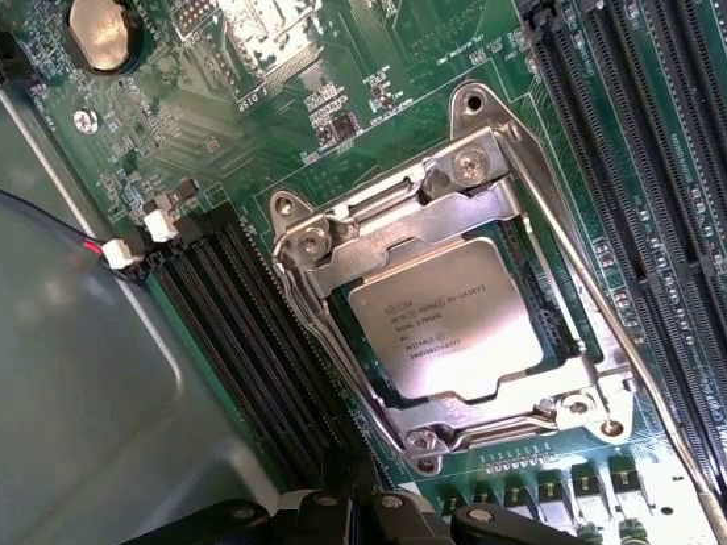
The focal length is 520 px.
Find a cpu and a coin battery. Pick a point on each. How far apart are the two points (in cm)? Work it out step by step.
Cpu: at (447, 320), depth ≈ 14.0 cm
Coin battery: at (102, 33), depth ≈ 14.3 cm
Difference in the image plane ≈ 12.4 cm
Depth difference = 14.3 - 14.0 = 0.3 cm
Straight-line distance = sqrt(difference in the image plane^2 + depth difference^2) = sqrt(12.4^2 + 0.3^2) = 12.4 cm
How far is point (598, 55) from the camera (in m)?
0.107
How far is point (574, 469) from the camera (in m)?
0.154
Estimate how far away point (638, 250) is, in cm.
12.0
